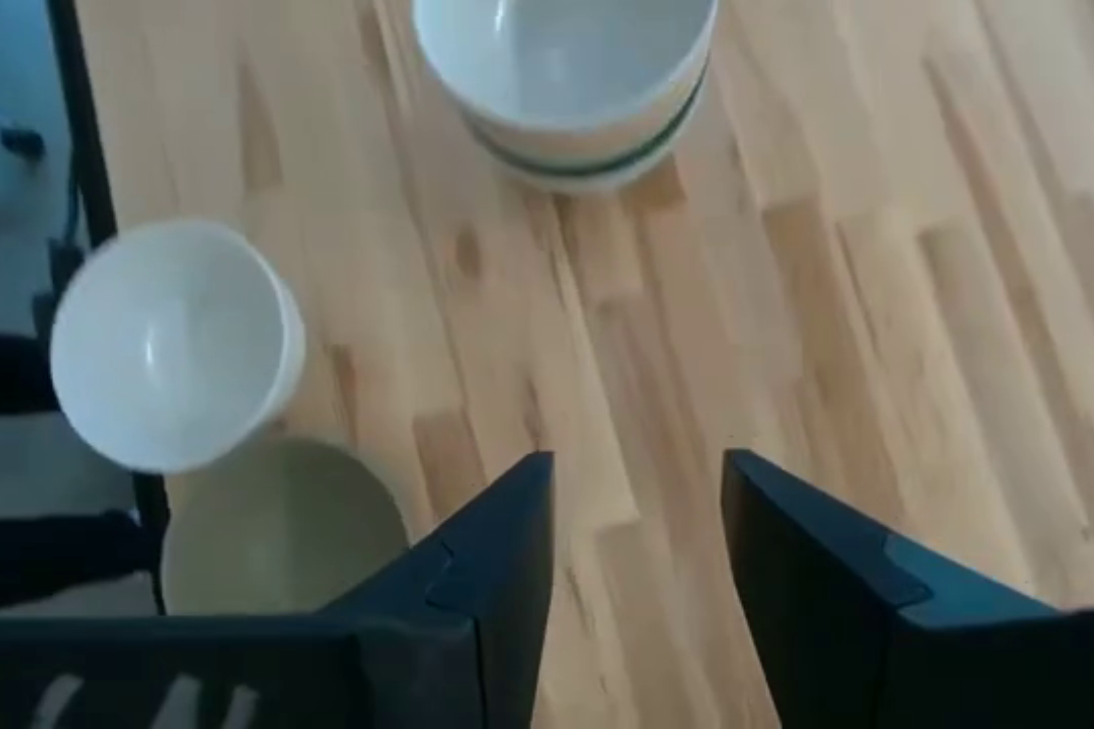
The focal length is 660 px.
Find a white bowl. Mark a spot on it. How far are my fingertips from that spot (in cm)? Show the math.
Where the fingertips would meet: at (648, 477), depth: about 10.9 cm
White bowl: at (177, 351), depth: about 44.4 cm
Forward = object depth - fingertip depth = 44.4 - 10.9 = 33.5 cm
Right of the fingertips: about -28.7 cm
Down from the fingertips: about -2.8 cm
Total distance = sqrt(forward^2 + right^2 + down^2) = sqrt(33.5^2 + (-28.7)^2 + (-2.8)^2) = 44.2 cm
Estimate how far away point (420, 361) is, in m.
0.456
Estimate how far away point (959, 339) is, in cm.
42.6
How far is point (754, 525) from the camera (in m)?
0.090
